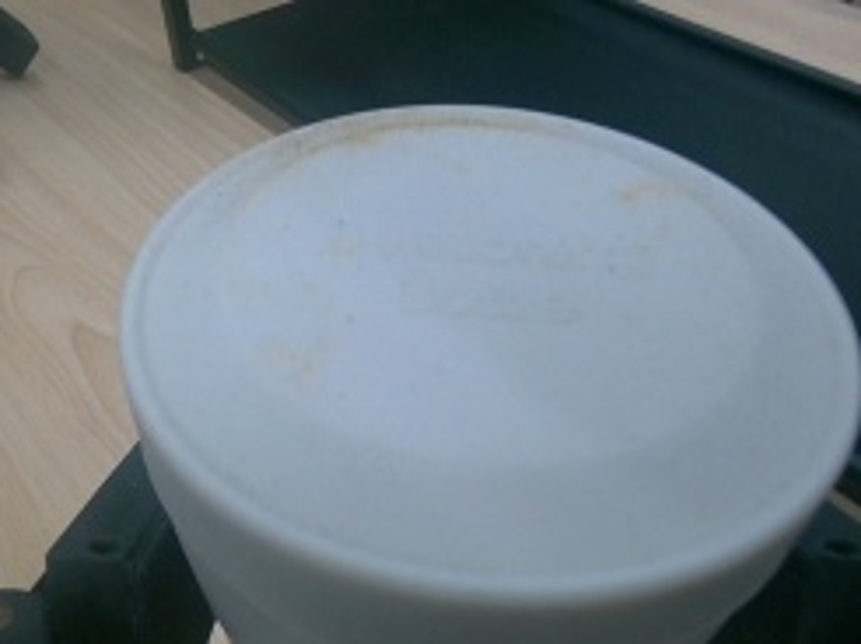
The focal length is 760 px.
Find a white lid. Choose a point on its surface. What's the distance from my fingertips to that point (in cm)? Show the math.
Where the fingertips would meet: at (430, 464), depth ~ 11.2 cm
White lid: at (491, 358), depth ~ 6.0 cm
Forward = object depth - fingertip depth = 6.0 - 11.2 = -5.2 cm
Right of the fingertips ~ 0.1 cm
Down from the fingertips ~ -1.1 cm
Straight-line distance = sqrt(forward**2 + right**2 + down**2) = sqrt((-5.2)**2 + 0.1**2 + (-1.1)**2) = 5.3 cm
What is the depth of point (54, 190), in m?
0.315
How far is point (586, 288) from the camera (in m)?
0.065
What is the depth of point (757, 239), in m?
0.070
